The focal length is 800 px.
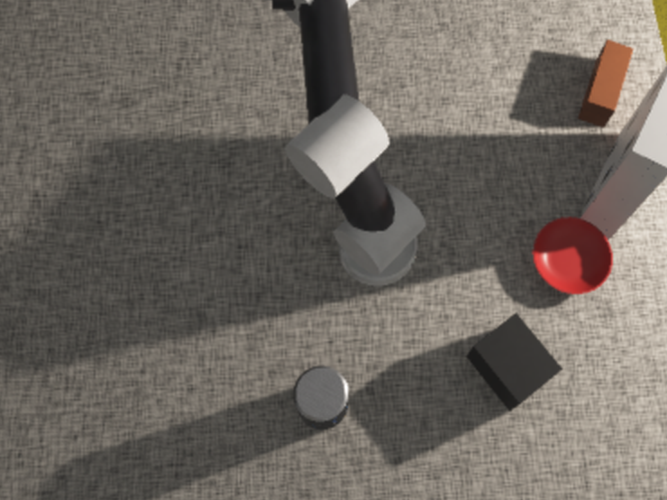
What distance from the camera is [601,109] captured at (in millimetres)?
1287

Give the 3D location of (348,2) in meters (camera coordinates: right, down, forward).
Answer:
(0.022, -0.365, 1.165)

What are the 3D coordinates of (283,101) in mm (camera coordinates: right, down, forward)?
(-84, -251, 1358)

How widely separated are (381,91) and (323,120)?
1.214ft

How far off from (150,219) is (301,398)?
0.404 metres

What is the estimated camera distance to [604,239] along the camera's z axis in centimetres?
124.1

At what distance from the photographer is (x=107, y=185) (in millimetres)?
1313

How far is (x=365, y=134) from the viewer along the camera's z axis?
3.329ft

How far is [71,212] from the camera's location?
1299mm

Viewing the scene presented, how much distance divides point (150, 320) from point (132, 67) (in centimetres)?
44.5

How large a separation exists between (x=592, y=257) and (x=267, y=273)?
0.516m

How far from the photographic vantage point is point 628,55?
1.309 metres

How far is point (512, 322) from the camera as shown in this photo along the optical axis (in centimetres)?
115.2

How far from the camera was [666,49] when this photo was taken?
8.106 feet

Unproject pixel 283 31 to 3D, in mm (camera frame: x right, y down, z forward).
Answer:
(-87, -385, 1403)

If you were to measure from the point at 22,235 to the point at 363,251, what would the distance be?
0.545 meters

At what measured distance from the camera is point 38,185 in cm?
131.5
